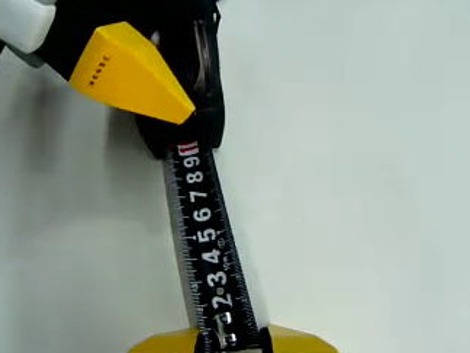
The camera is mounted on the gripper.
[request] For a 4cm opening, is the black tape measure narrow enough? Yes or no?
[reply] yes
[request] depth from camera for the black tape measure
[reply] Around 12.0cm.
